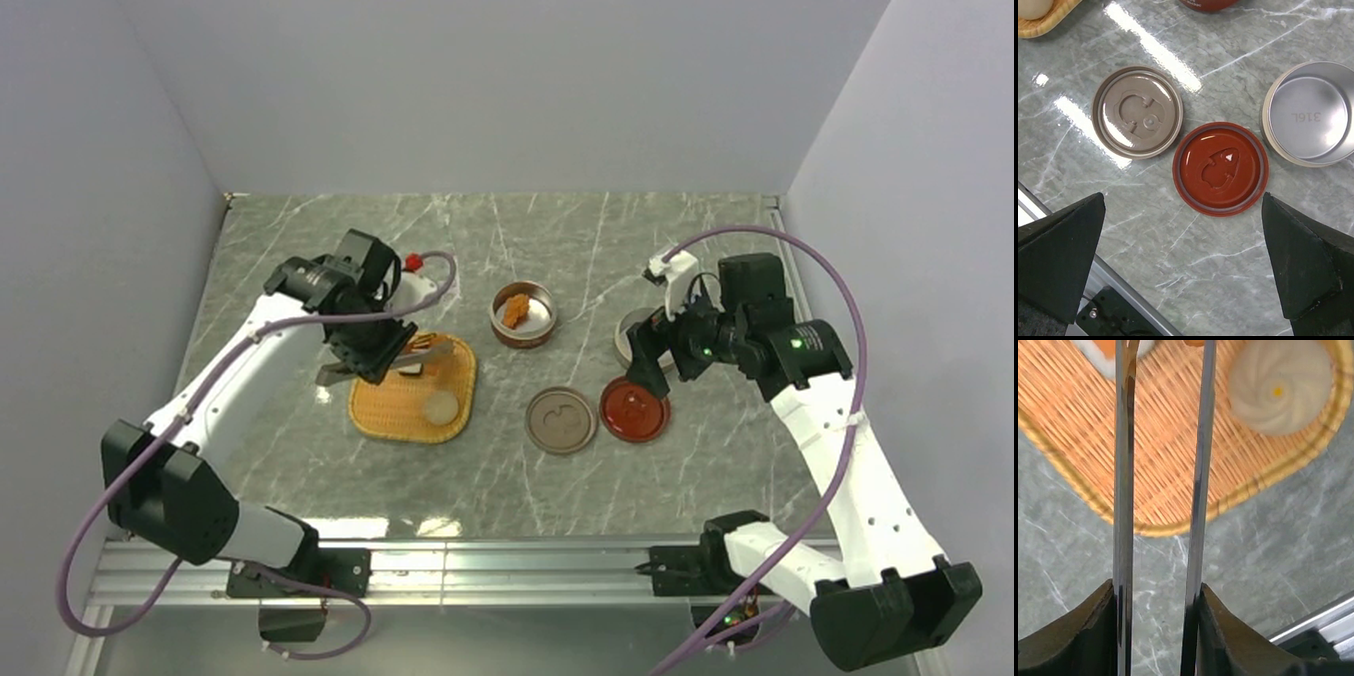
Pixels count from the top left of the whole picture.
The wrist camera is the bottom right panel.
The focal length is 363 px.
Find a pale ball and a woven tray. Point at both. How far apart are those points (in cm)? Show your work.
Pale ball: at (1281, 379), depth ~ 19.6 cm
Woven tray: at (1064, 432), depth ~ 24.9 cm
Gap in the image plane ~ 13.5 cm
Depth gap = 24.9 - 19.6 = 5.3 cm
Total distance = sqrt(gap in the image plane**2 + depth gap**2) = sqrt(13.5**2 + 5.3**2) = 14.5 cm
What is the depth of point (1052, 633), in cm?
8.9
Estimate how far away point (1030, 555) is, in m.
0.33
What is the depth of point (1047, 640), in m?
0.08
